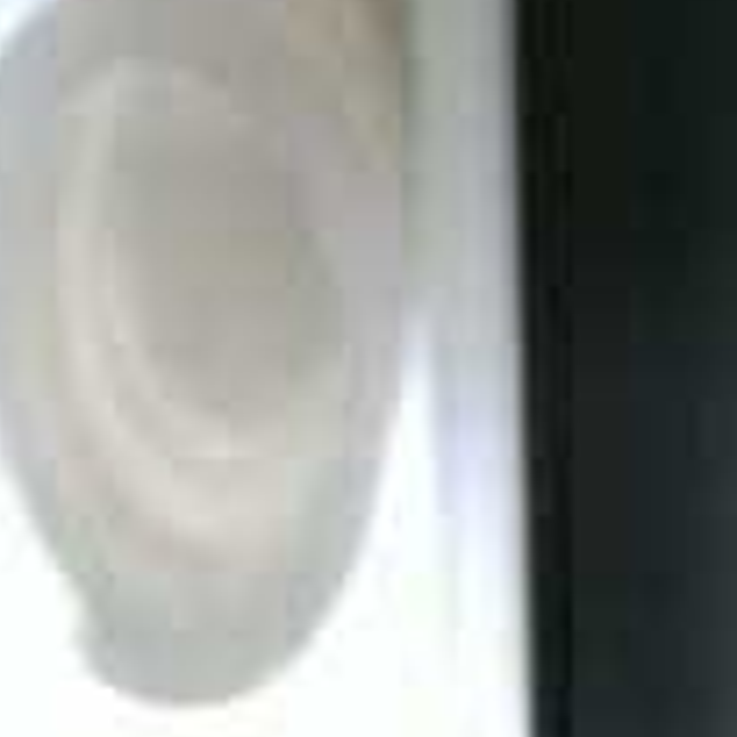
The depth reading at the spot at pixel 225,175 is 0.111m.
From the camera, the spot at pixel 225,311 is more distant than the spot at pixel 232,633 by 0.022m.
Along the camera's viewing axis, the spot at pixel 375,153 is 0.083m out.
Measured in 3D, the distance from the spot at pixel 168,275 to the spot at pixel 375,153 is 0.034m.
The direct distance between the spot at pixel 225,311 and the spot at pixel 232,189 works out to 0.007m.
